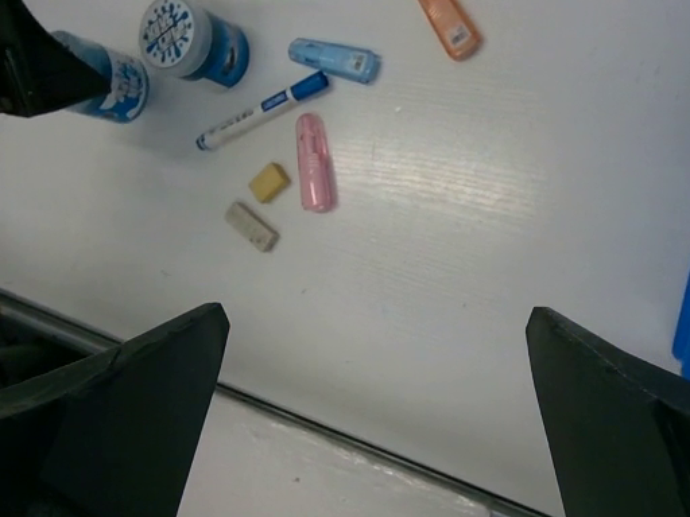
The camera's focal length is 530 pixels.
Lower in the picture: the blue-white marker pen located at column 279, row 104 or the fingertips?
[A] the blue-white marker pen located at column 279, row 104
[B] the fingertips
B
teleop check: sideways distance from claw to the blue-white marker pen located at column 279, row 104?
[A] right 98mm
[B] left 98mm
B
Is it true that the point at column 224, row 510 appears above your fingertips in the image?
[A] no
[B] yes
A
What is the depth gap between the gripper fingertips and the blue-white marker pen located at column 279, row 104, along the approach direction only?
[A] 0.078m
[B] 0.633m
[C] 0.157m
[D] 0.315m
D
